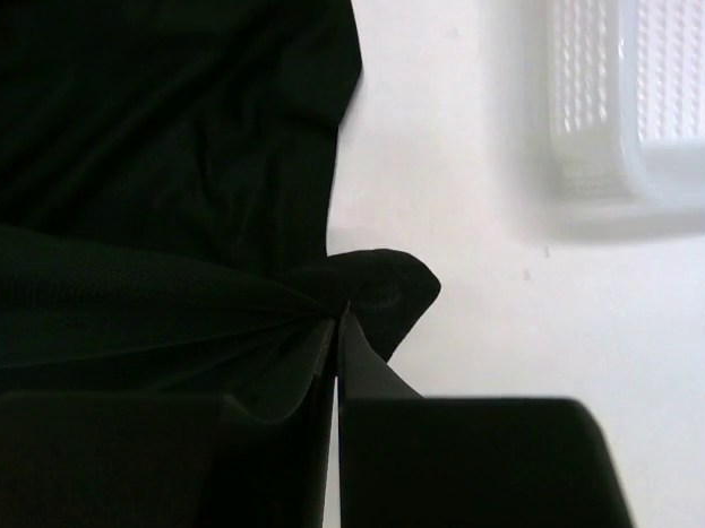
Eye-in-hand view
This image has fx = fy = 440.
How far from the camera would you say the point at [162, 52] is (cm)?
Roughly 24.7 centimeters from the viewpoint.
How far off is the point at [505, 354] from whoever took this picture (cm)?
Roughly 32.4 centimeters.
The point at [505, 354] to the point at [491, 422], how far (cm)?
Roughly 31.5 centimeters.
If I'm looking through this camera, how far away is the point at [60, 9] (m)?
0.232 meters or so.
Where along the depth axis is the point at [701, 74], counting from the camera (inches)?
13.2 inches or so.
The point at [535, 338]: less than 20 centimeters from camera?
Nope.
